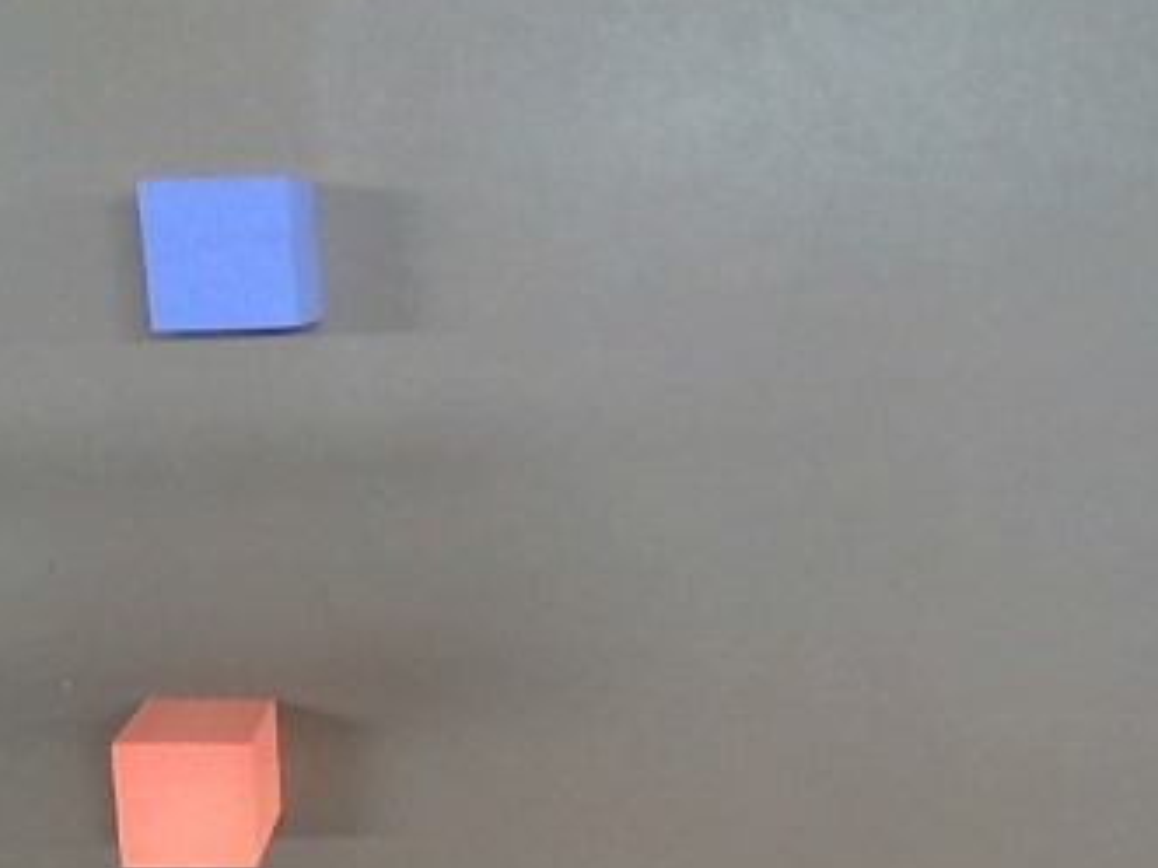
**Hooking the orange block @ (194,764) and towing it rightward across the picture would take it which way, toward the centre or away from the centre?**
toward the centre

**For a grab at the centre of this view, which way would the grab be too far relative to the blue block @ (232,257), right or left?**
right

